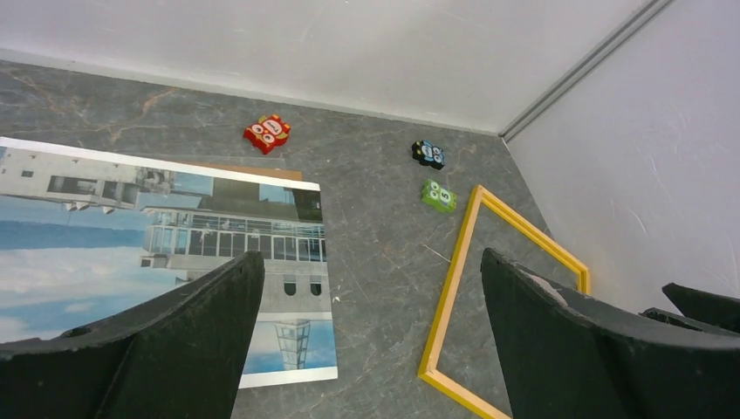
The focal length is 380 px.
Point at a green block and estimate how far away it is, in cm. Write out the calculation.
Location: (438, 196)
Opposite edges: (422, 187), (455, 207)
Size in pixels = √((455 - 422)² + (207 - 187)²) = 39 px
Real size ≈ 7.6 cm
Distance = focal length · real size / size in pixels = 380 · 7.6 / 39 = 74.1 cm
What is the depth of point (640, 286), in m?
0.764
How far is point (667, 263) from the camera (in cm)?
72.6
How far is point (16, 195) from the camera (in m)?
0.411
